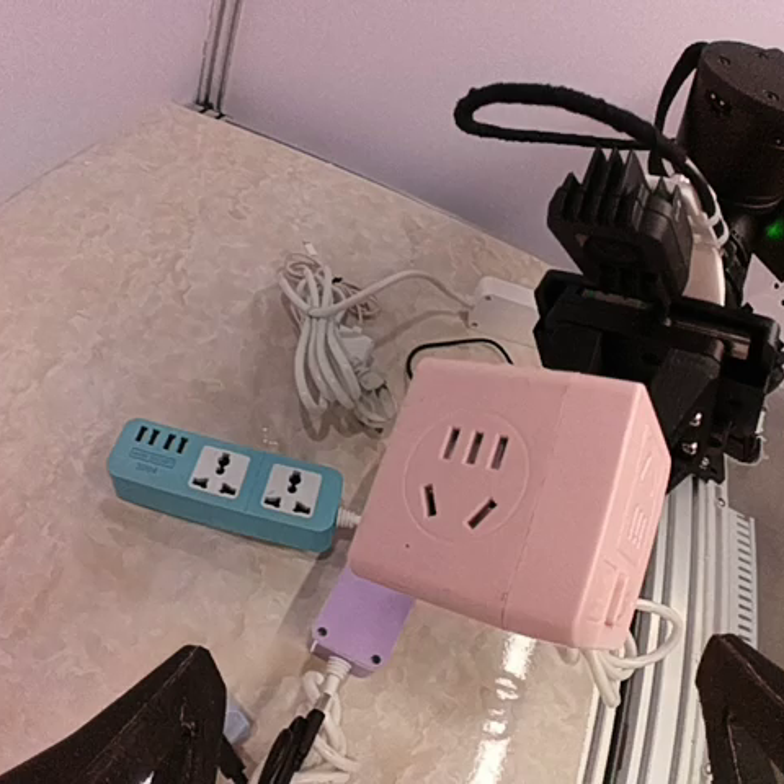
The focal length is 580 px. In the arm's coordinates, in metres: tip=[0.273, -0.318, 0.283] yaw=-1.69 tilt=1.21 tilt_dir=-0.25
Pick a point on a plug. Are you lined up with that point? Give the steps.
Plug: pixel (512, 513)
Going straight down, the gripper lands at: (310, 767)
Gap right in the picture ≈ 0.012 m
Gap up in the picture ≈ 0.036 m
Picture right, in the arm's axes = (cos(yaw), sin(yaw)) = (cos(-1.69), sin(-1.69)) = (-0.119, -0.993)
Picture up, in the arm's axes = (-sin(yaw), cos(yaw)) = (0.993, -0.119)
Move = gap right × picture right + gap up × picture up = 0.012 × (-0.119, -0.993) + 0.036 × (0.993, -0.119) = (0.034, -0.016) m
Target = tip + move = (0.273, -0.318) + (0.034, -0.016) = (0.307, -0.334) m
Distance to move = √(0.034² + (-0.016)²) = 0.038 m
Lined up (within 0.02 m)? 0.038 ≥ 0.02, so no
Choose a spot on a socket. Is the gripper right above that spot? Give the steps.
Socket: pixel (185, 474)
Going straight down, the gripper lands at: (310, 767)
Gap right in the picture ≈ -0.101 m
Gap up in the picture ≈ 0.165 m
Picture right, in the arm's axes = (cos(yaw), sin(yaw)) = (cos(-1.69), sin(-1.69)) = (-0.119, -0.993)
Picture up, in the arm's axes = (-sin(yaw), cos(yaw)) = (0.993, -0.119)
Move = gap right × picture right + gap up × picture up = -0.101 × (-0.119, -0.993) + 0.165 × (0.993, -0.119) = (0.176, 0.081) m
Target = tip + move = (0.273, -0.318) + (0.176, 0.081) = (0.449, -0.237) m
Distance to move = √(0.176² + 0.081²) = 0.194 m
Lined up (within 0.02 m)? 0.194 ≥ 0.02, so no
